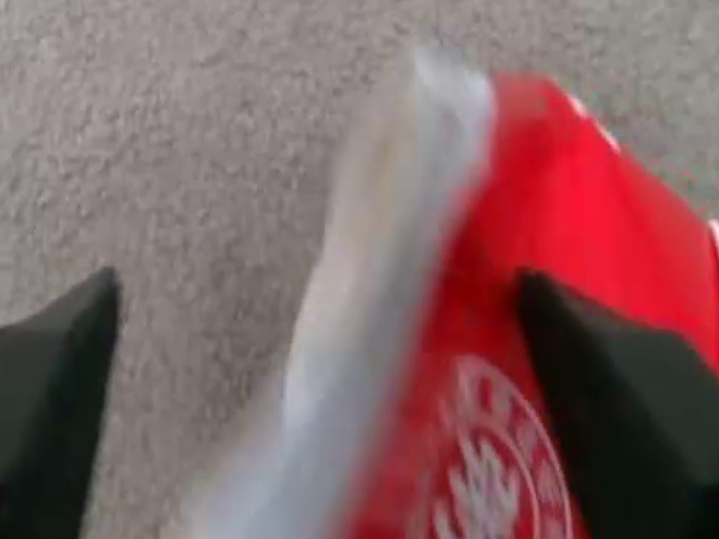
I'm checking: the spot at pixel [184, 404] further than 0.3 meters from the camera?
No
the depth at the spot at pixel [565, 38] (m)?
0.188 meters
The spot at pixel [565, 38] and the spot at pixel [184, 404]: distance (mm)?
115 millimeters
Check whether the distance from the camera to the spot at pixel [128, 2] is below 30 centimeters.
Yes
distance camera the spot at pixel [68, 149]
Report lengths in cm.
18.2 centimeters
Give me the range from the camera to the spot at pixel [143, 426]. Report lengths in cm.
16.1 centimeters
